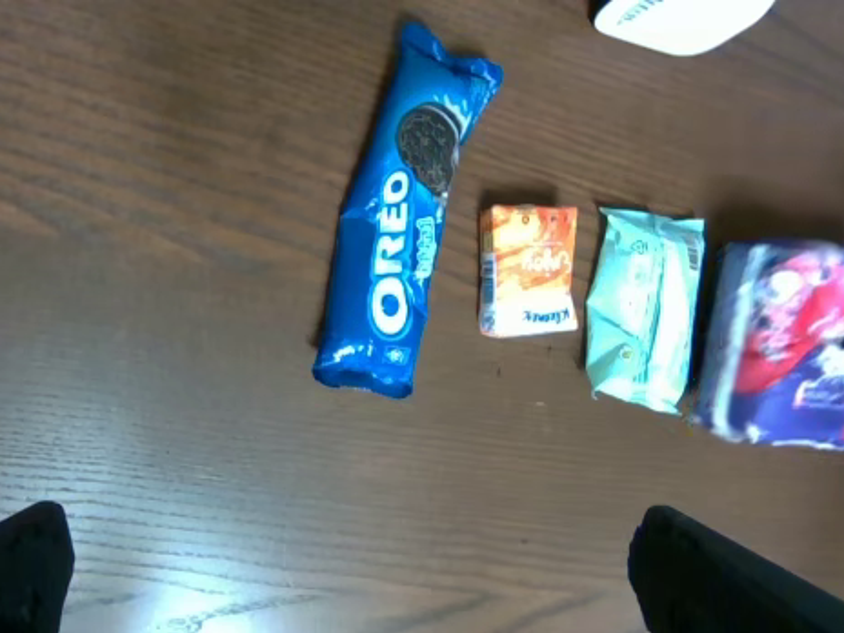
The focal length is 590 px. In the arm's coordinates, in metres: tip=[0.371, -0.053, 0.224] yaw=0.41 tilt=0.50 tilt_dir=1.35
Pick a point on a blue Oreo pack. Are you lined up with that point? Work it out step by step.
Blue Oreo pack: at (446, 84)
Spot straight below the gripper: (211, 366)
Offset right in the image ~ 0.118 m
Offset up in the image ~ 0.151 m
Image right, in the arm's axes = (cos(yaw), sin(yaw)) = (cos(0.41), sin(0.41)) = (0.917, 0.399)
Image up, in the arm's axes = (-sin(yaw), cos(yaw)) = (-0.399, 0.917)
Move = offset right * image right + offset up * image up = 0.118 * (0.917, 0.399) + 0.151 * (-0.399, 0.917) = (0.048, 0.186) m
New position = tip + move = (0.371, -0.053) + (0.048, 0.186) = (0.419, 0.133) m
Length of the move = sqrt(0.048**2 + 0.186**2) = 0.192 m
Lined up (within 0.02 m)? 0.192 >= 0.02, so no
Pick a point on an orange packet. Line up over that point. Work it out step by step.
Orange packet: at (528, 233)
Spot straight below the gripper: (211, 366)
Offset right in the image ~ 0.170 m
Offset up in the image ~ 0.075 m
Image right, in the arm's axes = (cos(yaw), sin(yaw)) = (cos(0.41), sin(0.41)) = (0.917, 0.399)
Image up, in the arm's axes = (-sin(yaw), cos(yaw)) = (-0.399, 0.917)
Move = offset right * image right + offset up * image up = 0.170 * (0.917, 0.399) + 0.075 * (-0.399, 0.917) = (0.126, 0.137) m
New position = tip + move = (0.371, -0.053) + (0.126, 0.137) = (0.497, 0.084) m
Length of the move = sqrt(0.126**2 + 0.137**2) = 0.186 m
Already lined up (within 0.02 m)? 0.186 >= 0.02, so no
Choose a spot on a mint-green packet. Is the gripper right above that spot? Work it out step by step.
Mint-green packet: at (644, 290)
Spot straight below the gripper: (211, 366)
Offset right in the image ~ 0.255 m
Offset up in the image ~ 0.044 m
Image right, in the arm's axes = (cos(yaw), sin(yaw)) = (cos(0.41), sin(0.41)) = (0.917, 0.399)
Image up, in the arm's axes = (-sin(yaw), cos(yaw)) = (-0.399, 0.917)
Move = offset right * image right + offset up * image up = 0.255 * (0.917, 0.399) + 0.044 * (-0.399, 0.917) = (0.216, 0.142) m
New position = tip + move = (0.371, -0.053) + (0.216, 0.142) = (0.587, 0.089) m
Length of the move = sqrt(0.216**2 + 0.142**2) = 0.258 m
Lined up (within 0.02 m)? 0.258 >= 0.02, so no
